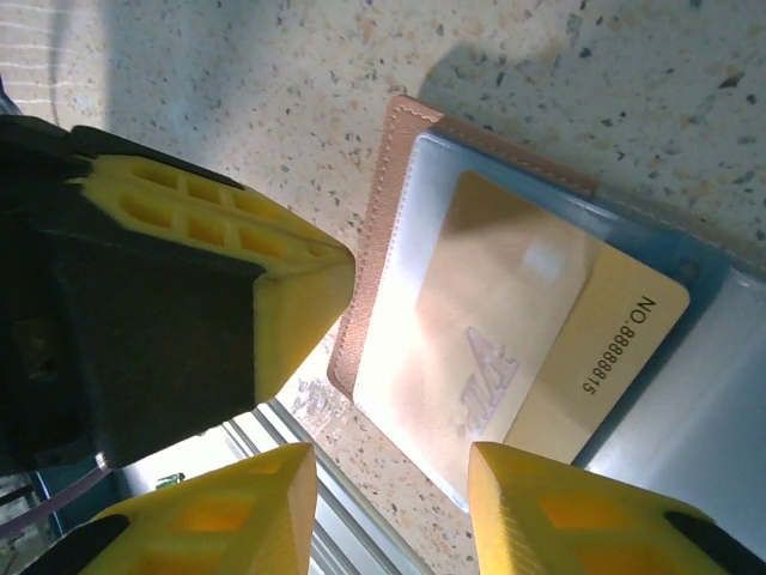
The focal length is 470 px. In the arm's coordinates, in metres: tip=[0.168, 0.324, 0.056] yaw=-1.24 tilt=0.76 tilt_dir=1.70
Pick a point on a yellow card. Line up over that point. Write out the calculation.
Yellow card: pixel (539, 347)
Where the gripper would land: (488, 395)
Error right in the image ≈ 0.011 m
Error up in the image ≈ 0.017 m
Image right, in the arm's axes = (cos(yaw), sin(yaw)) = (cos(-1.24), sin(-1.24)) = (0.325, -0.946)
Image up, in the arm's axes = (-sin(yaw), cos(yaw)) = (0.946, 0.325)
Move = error right × image right + error up × image up = 0.011 × (0.325, -0.946) + 0.017 × (0.946, 0.325) = (0.020, -0.005) m
New position = tip + move = (0.168, 0.324) + (0.020, -0.005) = (0.188, 0.319) m
Length of the move = √(0.020² + (-0.005)²) = 0.021 m
Lined up already (within 0.02 m)? 0.021 ≥ 0.02, so no
